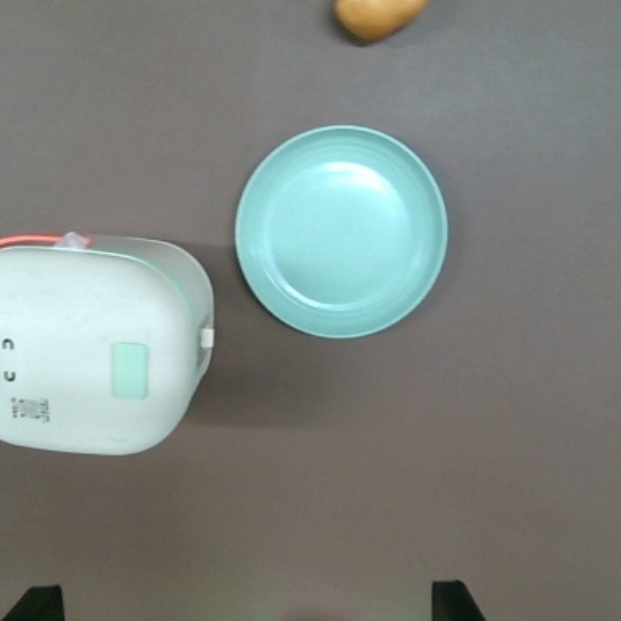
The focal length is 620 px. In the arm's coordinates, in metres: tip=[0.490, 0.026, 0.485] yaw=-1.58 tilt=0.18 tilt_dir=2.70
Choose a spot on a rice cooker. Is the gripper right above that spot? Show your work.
Rice cooker: pixel (78, 346)
Where the gripper would land: (322, 274)
Gap right in the image ≈ -0.177 m
Gap up in the image ≈ -0.025 m
Image right, in the arm's axes = (cos(yaw), sin(yaw)) = (cos(-1.58), sin(-1.58)) = (-0.009, -1.000)
Image up, in the arm's axes = (-sin(yaw), cos(yaw)) = (1.000, -0.009)
Move = gap right · image right + gap up · image up = -0.177 · (-0.009, -1.000) + (-0.025) · (1.000, -0.009) = (-0.023, 0.177) m
New position = tip + move = (0.490, 0.026) + (-0.023, 0.177) = (0.467, 0.203) m
Distance to move = √((-0.023)² + 0.177²) = 0.178 m
Lined up (within 0.02 m)? 0.178 ≥ 0.02, so no
